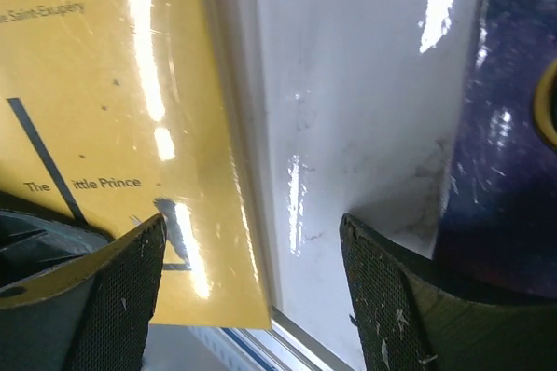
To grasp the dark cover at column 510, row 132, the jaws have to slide right.
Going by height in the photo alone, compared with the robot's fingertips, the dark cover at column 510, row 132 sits higher.
